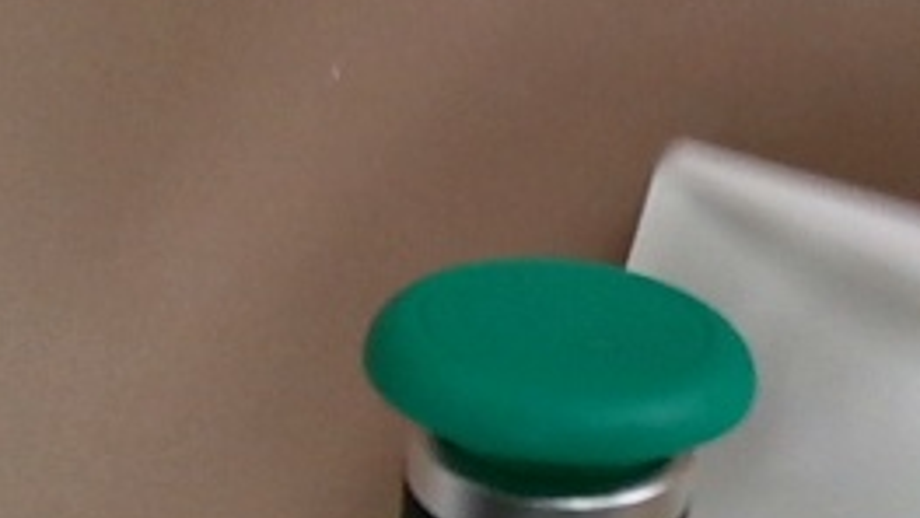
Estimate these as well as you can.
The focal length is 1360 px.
1. Grasp planning: width of the green-capped button at <557, 372>? Report lengths in cm. Answer in JSON.
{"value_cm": 3.8}
2. What's the range from the camera to the green-capped button at <557, 372>? Report lengths in cm. Answer in JSON.
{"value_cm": 13.4}
